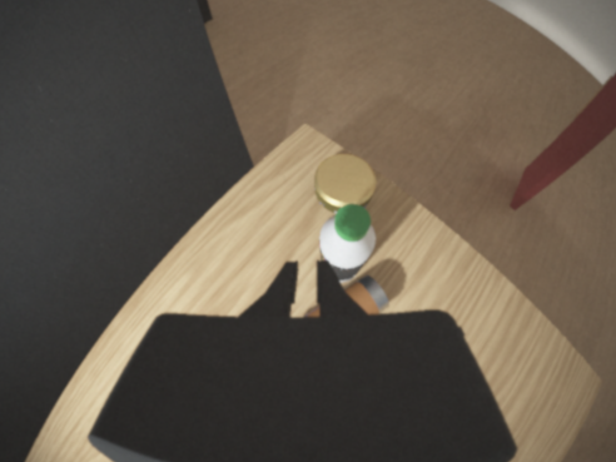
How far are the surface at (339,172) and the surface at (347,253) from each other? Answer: 15.9 centimetres
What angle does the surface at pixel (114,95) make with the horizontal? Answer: 90°
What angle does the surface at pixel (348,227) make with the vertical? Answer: 89°
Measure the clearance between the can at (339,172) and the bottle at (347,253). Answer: 3.9 centimetres
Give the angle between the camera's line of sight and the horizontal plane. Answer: 70°
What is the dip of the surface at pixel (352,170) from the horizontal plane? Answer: 0°
